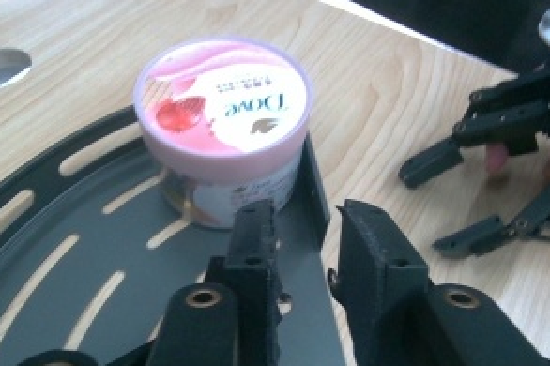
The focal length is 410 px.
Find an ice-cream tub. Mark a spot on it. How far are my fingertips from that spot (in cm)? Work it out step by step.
Where the fingertips would meet: pixel (305, 249), depth ≈ 11.4 cm
Ice-cream tub: pixel (222, 94), depth ≈ 21.9 cm
Ahead = object depth - fingertip depth = 21.9 - 11.4 = 10.5 cm
Right of the fingertips ≈ -3.5 cm
Down from the fingertips ≈ -7.6 cm
Straight-line distance = sqrt(ahead^2 + right^2 + down^2) = sqrt(10.5^2 + (-3.5)^2 + (-7.6)^2) = 13.4 cm
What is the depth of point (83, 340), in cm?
21.6
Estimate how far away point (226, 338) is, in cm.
6.4
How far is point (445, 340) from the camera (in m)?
0.064
